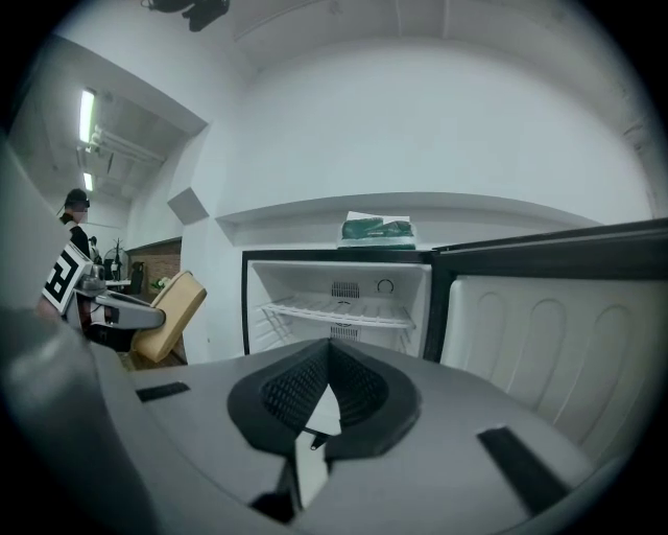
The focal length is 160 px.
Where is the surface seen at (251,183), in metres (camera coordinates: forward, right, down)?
(0.697, -0.418, -0.407)

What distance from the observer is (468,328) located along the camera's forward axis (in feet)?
0.461

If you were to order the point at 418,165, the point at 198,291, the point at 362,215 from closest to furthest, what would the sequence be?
the point at 198,291 → the point at 362,215 → the point at 418,165

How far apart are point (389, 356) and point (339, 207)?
2.166 ft

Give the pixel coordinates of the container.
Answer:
[168,315]

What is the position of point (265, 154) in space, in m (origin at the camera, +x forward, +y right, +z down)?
(0.678, -0.348, -0.563)

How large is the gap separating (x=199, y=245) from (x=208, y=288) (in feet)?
0.879

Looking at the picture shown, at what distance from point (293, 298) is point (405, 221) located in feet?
1.345

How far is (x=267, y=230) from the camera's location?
0.841 metres

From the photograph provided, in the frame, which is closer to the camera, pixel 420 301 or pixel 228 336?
pixel 420 301

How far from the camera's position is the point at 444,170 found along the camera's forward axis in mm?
449

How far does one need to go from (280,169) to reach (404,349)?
2.695 ft

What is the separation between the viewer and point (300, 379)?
74mm

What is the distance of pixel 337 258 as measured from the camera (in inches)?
11.01

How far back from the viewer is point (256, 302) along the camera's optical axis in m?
0.359

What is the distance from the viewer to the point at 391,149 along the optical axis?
504mm

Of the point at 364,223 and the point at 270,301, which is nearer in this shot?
the point at 364,223

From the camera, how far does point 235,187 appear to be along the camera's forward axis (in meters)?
0.734
